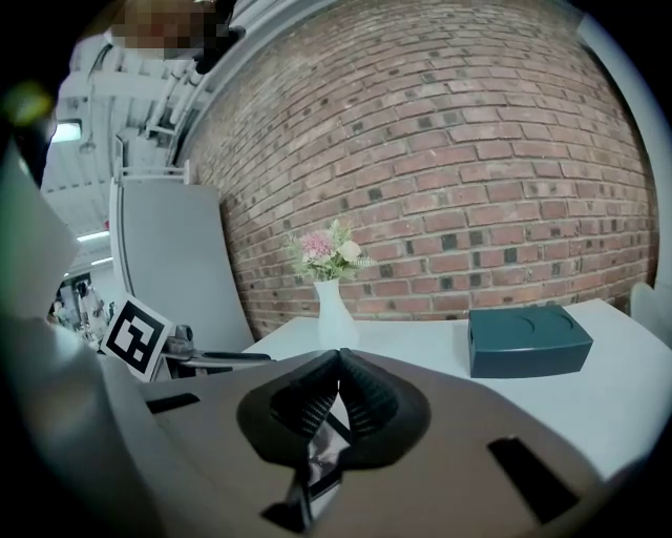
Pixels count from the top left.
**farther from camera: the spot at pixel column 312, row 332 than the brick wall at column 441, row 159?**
yes

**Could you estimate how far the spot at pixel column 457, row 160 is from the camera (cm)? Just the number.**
32.9

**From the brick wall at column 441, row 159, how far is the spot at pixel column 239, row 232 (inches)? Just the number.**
38.5

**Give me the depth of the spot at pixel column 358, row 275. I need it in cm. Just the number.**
54.4

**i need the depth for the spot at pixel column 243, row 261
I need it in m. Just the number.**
0.857

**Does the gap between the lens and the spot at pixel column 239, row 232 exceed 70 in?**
no

